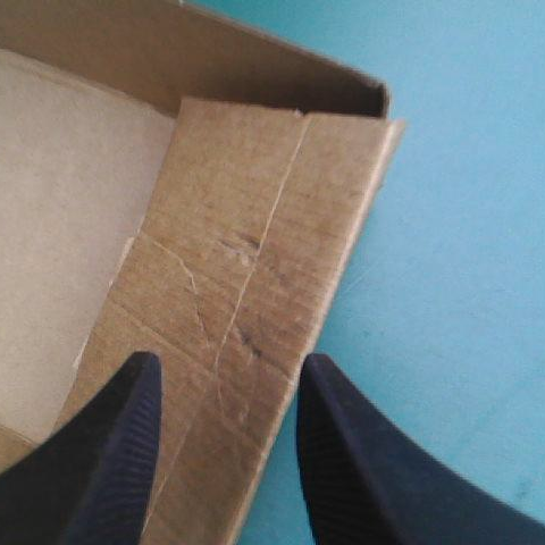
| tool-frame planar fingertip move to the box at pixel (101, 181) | Left 7 centimeters, then up 0 centimeters. |
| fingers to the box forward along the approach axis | 19 centimeters. |
